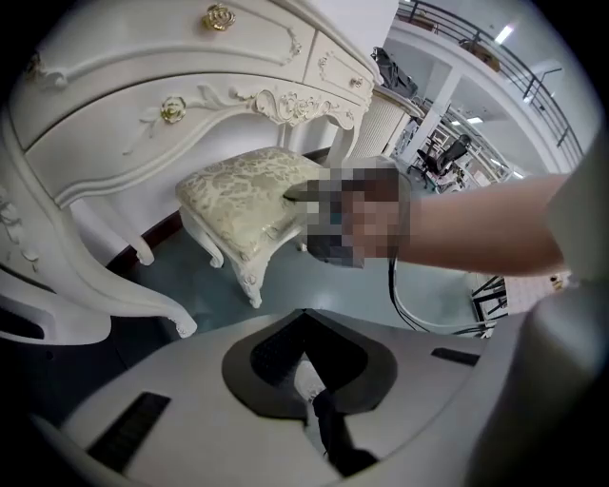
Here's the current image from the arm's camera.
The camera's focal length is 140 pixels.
Between the spot at pixel (x=298, y=118) and the spot at pixel (x=343, y=131), the greater distance from the camera belongs to the spot at pixel (x=343, y=131).
Between the spot at pixel (x=275, y=275) and the spot at pixel (x=328, y=138), the greater distance from the camera belongs to the spot at pixel (x=328, y=138).
Between the spot at pixel (x=396, y=126) and the spot at pixel (x=199, y=166), the greater distance from the camera belongs to the spot at pixel (x=396, y=126).
The distance between the lens and the spot at pixel (x=336, y=144) is 26.5 inches.
